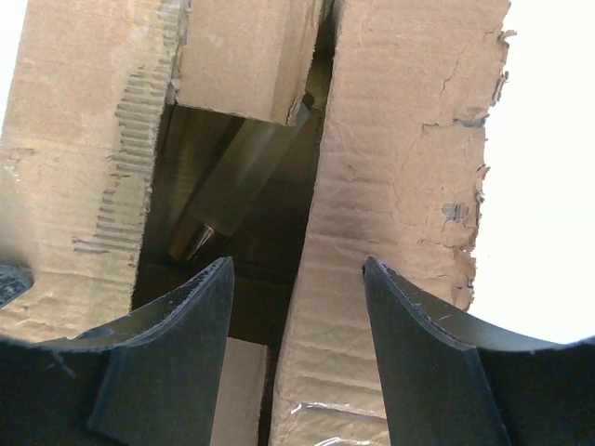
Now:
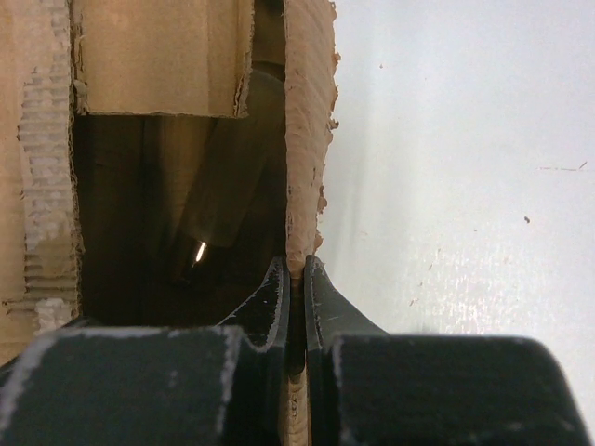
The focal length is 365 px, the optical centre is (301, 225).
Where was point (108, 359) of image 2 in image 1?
on the gripper
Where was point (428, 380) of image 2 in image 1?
on the gripper
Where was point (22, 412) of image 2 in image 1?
on the gripper
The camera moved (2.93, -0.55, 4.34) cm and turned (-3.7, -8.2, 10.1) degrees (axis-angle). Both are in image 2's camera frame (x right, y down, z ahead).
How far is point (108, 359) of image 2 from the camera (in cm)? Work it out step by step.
Same point in image 1: it moves with the camera, so can't triangulate
Depth by eye ≈ 3.3 cm
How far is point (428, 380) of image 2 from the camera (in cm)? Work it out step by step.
Same point in image 1: it moves with the camera, so can't triangulate
Depth by eye ≈ 3.2 cm
